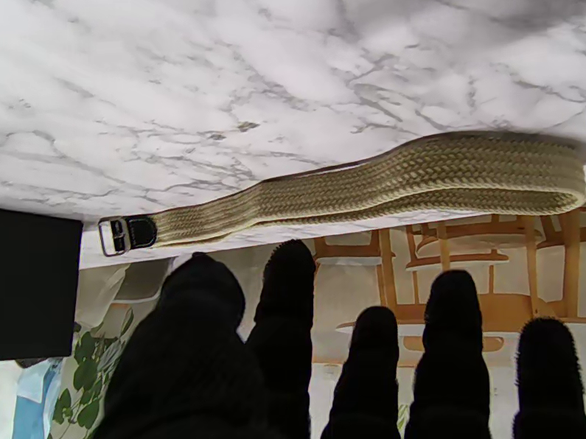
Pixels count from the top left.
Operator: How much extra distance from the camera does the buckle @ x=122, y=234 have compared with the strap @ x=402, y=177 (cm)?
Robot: 21.0 centimeters
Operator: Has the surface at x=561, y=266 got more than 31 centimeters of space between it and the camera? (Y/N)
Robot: Y
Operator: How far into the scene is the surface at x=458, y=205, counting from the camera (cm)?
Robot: 27.4 centimeters
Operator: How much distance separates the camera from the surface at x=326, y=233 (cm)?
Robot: 50.5 centimeters
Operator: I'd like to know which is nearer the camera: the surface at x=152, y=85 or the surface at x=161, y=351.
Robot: The surface at x=161, y=351
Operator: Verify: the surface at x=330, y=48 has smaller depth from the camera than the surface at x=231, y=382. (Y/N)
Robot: N
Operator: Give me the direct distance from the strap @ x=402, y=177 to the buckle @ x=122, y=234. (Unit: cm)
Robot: 32.4 centimeters
